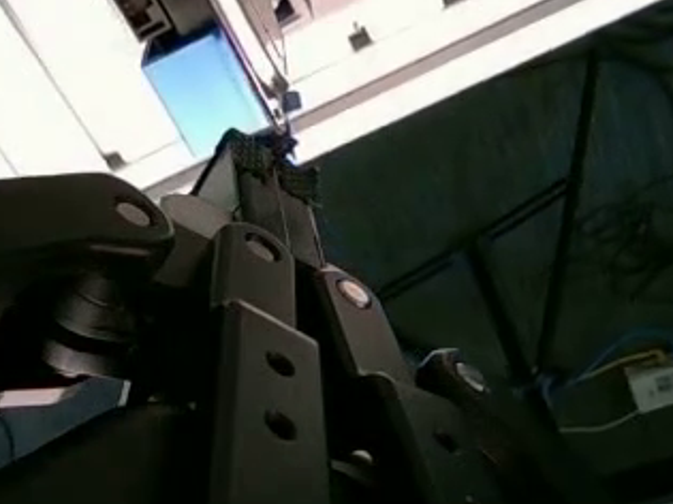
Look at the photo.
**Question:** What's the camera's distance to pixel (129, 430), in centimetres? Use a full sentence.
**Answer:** The depth of pixel (129, 430) is 8.3 centimetres.

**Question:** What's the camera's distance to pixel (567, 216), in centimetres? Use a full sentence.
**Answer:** The depth of pixel (567, 216) is 117.1 centimetres.

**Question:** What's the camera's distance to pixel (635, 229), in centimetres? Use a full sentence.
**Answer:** The depth of pixel (635, 229) is 139.1 centimetres.

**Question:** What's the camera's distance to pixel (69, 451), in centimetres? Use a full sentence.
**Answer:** The depth of pixel (69, 451) is 7.7 centimetres.

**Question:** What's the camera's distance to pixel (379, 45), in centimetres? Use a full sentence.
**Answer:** The depth of pixel (379, 45) is 35.6 centimetres.

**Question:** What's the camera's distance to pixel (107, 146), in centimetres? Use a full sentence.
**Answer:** The depth of pixel (107, 146) is 36.5 centimetres.

